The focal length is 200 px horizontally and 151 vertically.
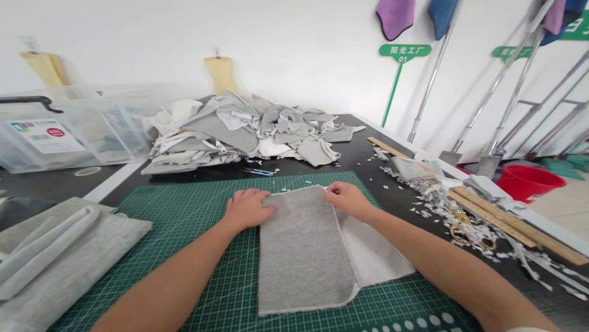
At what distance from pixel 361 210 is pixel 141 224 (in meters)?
0.44

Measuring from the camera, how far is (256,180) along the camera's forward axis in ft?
1.91

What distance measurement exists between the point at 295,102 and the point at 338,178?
0.81m

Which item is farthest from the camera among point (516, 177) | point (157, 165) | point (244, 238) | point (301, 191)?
point (516, 177)

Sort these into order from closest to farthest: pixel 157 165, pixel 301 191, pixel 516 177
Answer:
pixel 301 191, pixel 157 165, pixel 516 177

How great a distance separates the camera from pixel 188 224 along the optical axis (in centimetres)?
44.3

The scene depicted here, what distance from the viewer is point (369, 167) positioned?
24.72 inches

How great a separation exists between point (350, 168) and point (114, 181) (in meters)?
0.74

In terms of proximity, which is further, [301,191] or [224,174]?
[224,174]

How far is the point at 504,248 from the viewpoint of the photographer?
354mm

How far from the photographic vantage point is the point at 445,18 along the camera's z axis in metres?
0.87

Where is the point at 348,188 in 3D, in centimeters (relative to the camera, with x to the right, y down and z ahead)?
(11.1, 6.0, 40.0)

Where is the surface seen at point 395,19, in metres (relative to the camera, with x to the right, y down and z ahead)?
(0.492, -0.948, 0.882)

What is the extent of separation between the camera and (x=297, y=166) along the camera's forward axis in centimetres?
65.7

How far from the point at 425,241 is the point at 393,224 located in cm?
5.3

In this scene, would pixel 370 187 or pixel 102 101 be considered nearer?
pixel 370 187

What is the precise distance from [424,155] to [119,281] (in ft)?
2.78

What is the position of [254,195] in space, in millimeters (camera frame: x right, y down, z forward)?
(-88, 86, 447)

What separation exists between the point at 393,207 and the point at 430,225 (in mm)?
83

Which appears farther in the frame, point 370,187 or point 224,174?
point 224,174

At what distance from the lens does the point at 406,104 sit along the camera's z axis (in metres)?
1.26

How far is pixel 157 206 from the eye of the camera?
502mm

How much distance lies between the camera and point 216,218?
458mm
